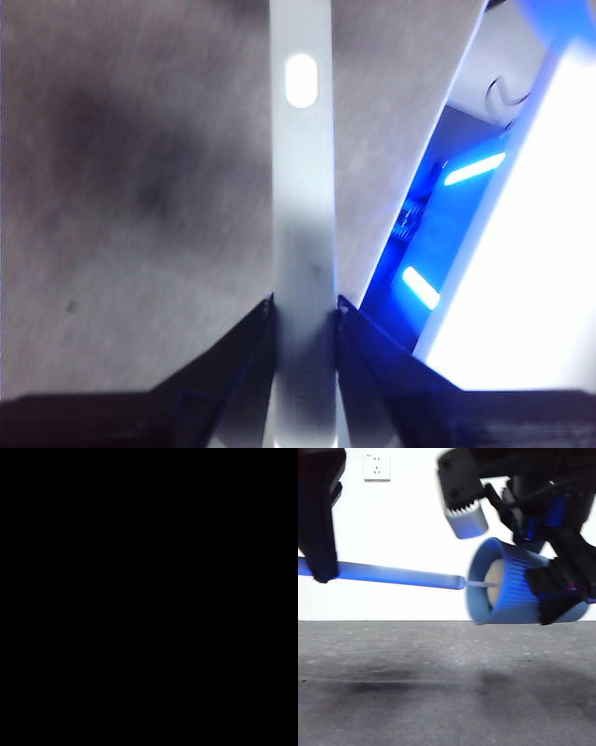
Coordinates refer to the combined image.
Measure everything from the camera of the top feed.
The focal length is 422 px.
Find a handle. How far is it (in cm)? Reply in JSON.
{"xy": [303, 186], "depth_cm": 11.4}
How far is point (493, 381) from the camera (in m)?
0.27
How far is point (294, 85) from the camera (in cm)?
11.3
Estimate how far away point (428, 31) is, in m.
0.24
